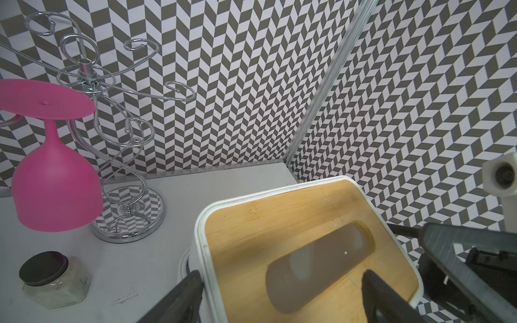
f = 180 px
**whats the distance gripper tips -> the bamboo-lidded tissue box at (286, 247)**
4 cm

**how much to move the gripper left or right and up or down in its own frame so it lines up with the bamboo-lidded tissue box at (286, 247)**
1 cm right, 2 cm down

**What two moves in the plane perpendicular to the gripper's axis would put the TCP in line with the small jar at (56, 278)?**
33 cm left, 17 cm down

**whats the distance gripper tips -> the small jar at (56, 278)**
38 cm

